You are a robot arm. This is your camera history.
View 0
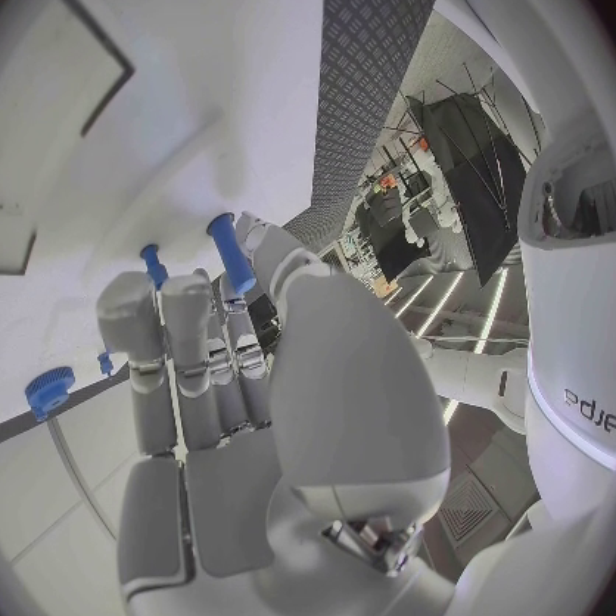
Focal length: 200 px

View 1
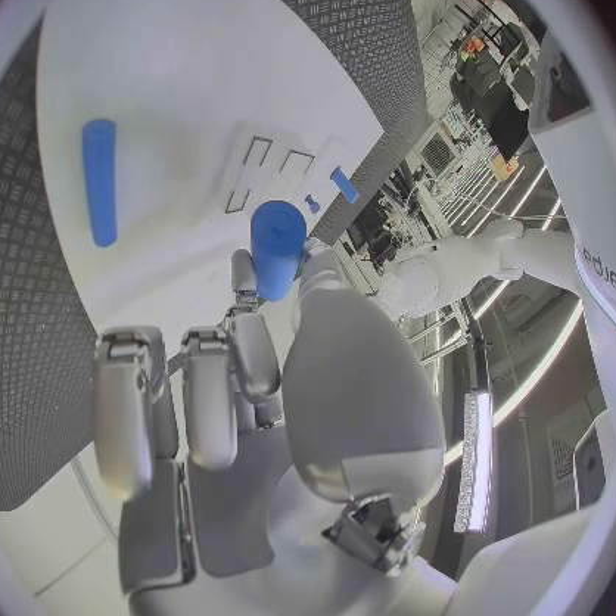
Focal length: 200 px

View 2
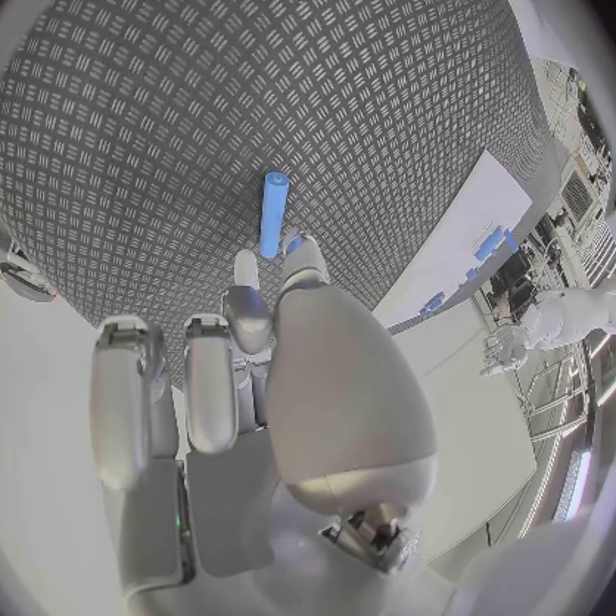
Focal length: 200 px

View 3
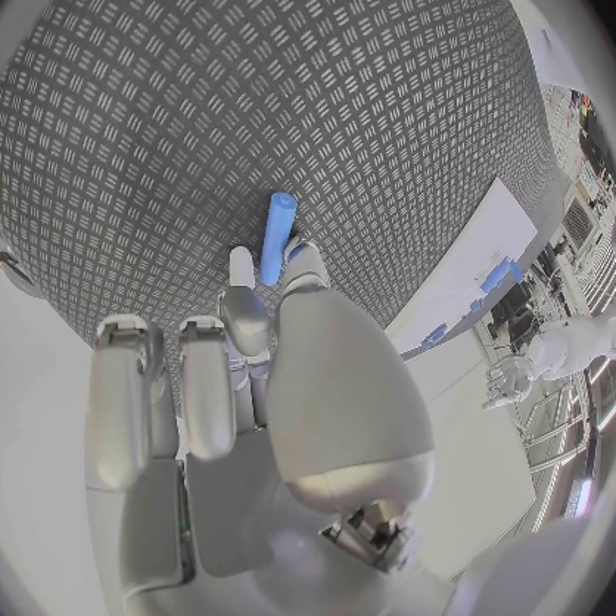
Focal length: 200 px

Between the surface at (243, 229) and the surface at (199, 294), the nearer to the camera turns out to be the surface at (243, 229).
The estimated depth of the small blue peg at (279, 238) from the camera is 10.4 cm.
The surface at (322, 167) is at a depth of 10.0 cm.
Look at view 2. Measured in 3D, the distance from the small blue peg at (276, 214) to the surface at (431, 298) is 47.3 cm.
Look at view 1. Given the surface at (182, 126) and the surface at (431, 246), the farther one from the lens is the surface at (431, 246).
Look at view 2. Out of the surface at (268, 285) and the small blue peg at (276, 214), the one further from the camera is the surface at (268, 285).
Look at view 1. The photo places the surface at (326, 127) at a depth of 16.7 cm.
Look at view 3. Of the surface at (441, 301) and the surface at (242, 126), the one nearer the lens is the surface at (242, 126).
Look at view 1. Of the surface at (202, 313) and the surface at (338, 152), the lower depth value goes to the surface at (338, 152).
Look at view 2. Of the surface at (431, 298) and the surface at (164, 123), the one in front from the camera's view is the surface at (164, 123).
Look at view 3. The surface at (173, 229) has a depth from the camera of 9.2 cm.
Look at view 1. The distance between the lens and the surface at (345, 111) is 16.7 cm.
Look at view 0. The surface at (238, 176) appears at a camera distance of 9.6 cm.
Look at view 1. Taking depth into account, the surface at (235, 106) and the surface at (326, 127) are 11.2 cm apart.
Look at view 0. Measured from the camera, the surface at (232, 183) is 9.9 cm away.
